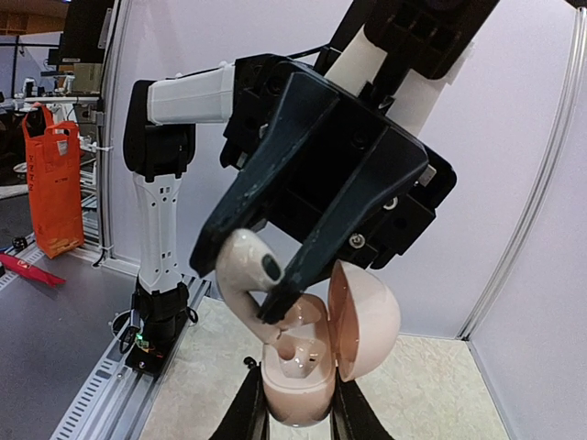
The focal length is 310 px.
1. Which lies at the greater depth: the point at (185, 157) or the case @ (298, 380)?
The point at (185, 157).
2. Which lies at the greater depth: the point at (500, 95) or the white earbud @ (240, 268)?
The point at (500, 95).
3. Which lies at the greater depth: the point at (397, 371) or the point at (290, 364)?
The point at (397, 371).
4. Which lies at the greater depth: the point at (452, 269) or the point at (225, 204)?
The point at (452, 269).
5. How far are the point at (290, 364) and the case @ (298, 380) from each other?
7 millimetres.
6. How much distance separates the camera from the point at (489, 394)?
556 millimetres.
